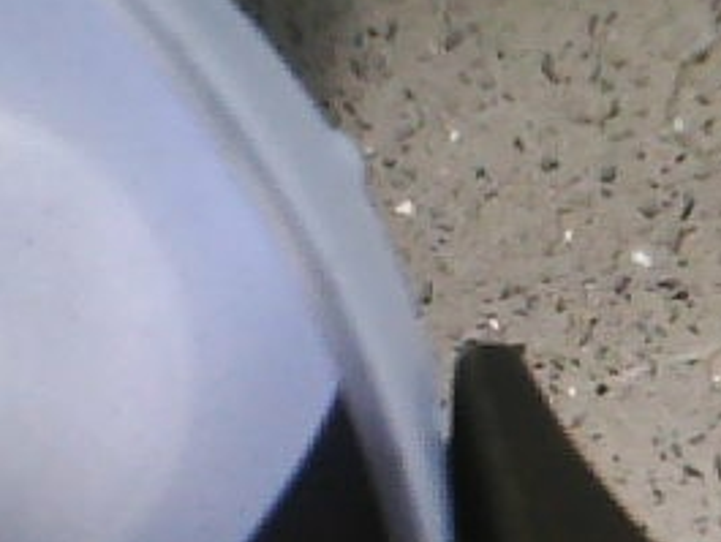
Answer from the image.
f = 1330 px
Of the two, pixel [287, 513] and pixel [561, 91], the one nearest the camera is pixel [287, 513].
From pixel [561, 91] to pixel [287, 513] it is 11.9 centimeters.
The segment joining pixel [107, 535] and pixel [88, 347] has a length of 2.1 centimeters.
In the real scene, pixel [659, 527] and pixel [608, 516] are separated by 12.2 centimeters, point to point.
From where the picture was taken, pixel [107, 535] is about 15.3 centimeters away.
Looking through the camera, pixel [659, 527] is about 20.4 centimeters away.
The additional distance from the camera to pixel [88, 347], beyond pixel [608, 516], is 6.3 centimeters.
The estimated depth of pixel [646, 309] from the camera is 19.9 centimeters.
